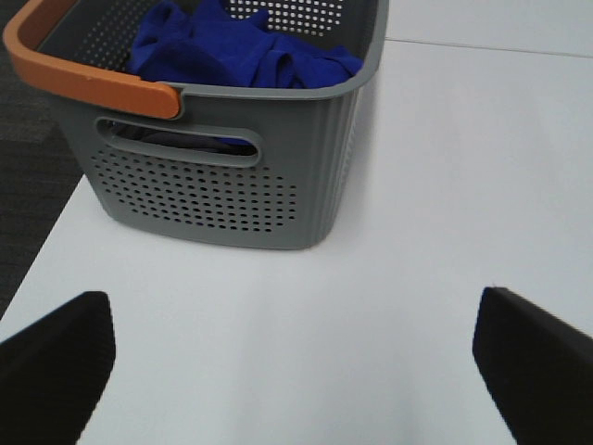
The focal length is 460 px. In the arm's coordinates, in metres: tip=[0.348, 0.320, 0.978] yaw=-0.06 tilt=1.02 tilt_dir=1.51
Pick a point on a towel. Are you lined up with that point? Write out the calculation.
Towel: at (236, 51)
Going straight down, the gripper lands: below the picture
Error right in the picture ≈ -0.056 m
Error up in the picture ≈ 0.372 m
Picture right, in the arm's axes = (cos(yaw), sin(yaw)) = (cos(-0.06), sin(-0.06)) = (0.998, -0.060)
Picture up, in the arm's axes = (-sin(yaw), cos(yaw)) = (0.060, 0.998)
Move = error right × picture right + error up × picture up = -0.056 × (0.998, -0.060) + 0.372 × (0.060, 0.998) = (-0.034, 0.375) m
Goal = tip + move = (0.348, 0.320) + (-0.034, 0.375) = (0.314, 0.695) m
Distance to move = √((-0.034)² + 0.375²) = 0.377 m
Lined up (within 0.02 m)? 0.377 ≥ 0.02, so no
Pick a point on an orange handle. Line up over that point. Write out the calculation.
Orange handle: at (88, 79)
Going straight down, the gripper lands: below the picture
Error right in the picture ≈ -0.126 m
Error up in the picture ≈ 0.188 m
Picture right, in the arm's axes = (cos(yaw), sin(yaw)) = (cos(-0.06), sin(-0.06)) = (0.998, -0.060)
Picture up, in the arm's axes = (-sin(yaw), cos(yaw)) = (0.060, 0.998)
Move = error right × picture right + error up × picture up = -0.126 × (0.998, -0.060) + 0.188 × (0.060, 0.998) = (-0.114, 0.195) m
Goal = tip + move = (0.348, 0.320) + (-0.114, 0.195) = (0.234, 0.515) m
Distance to move = √((-0.114)² + 0.195²) = 0.226 m
Lined up before the move (within 0.02 m)? 0.226 ≥ 0.02, so no
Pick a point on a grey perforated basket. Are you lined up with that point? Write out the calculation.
Grey perforated basket: at (233, 189)
Going straight down, the gripper lands: below the picture
Error right in the picture ≈ -0.045 m
Error up in the picture ≈ 0.180 m
Picture right, in the arm's axes = (cos(yaw), sin(yaw)) = (cos(-0.06), sin(-0.06)) = (0.998, -0.060)
Picture up, in the arm's axes = (-sin(yaw), cos(yaw)) = (0.060, 0.998)
Move = error right × picture right + error up × picture up = -0.045 × (0.998, -0.060) + 0.180 × (0.060, 0.998) = (-0.034, 0.182) m
Goal = tip + move = (0.348, 0.320) + (-0.034, 0.182) = (0.314, 0.502) m
Distance to move = √((-0.034)² + 0.182²) = 0.185 m
Lined up (within 0.02 m)? 0.185 ≥ 0.02, so no
